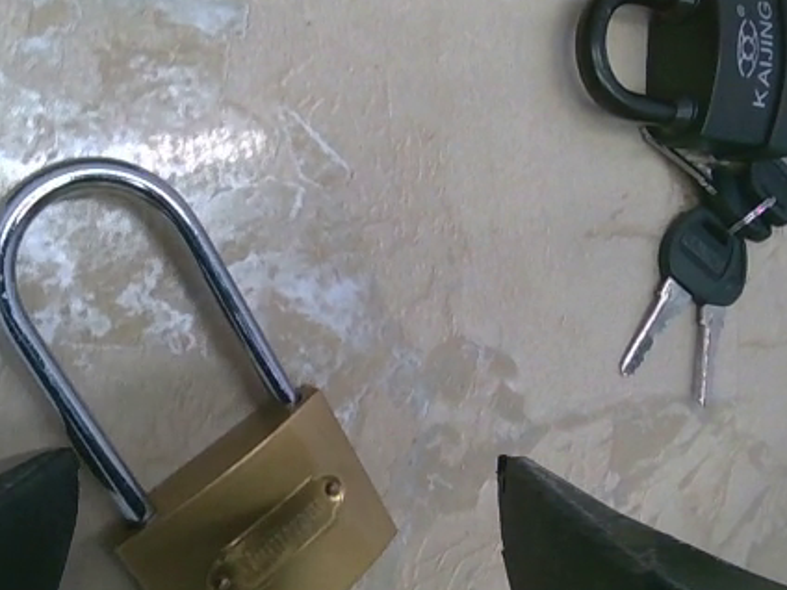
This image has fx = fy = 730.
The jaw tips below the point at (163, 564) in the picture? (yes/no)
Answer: No.
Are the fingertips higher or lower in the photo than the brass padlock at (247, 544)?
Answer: Higher.
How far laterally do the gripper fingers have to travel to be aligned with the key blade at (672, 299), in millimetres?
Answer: 127 mm to the right.
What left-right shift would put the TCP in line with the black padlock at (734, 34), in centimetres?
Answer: 13.1 cm to the right.
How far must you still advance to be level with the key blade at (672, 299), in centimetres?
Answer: 9.5 cm.
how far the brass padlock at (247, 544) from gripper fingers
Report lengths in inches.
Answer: 0.8 in.
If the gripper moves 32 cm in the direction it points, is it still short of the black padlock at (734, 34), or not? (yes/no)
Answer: No.
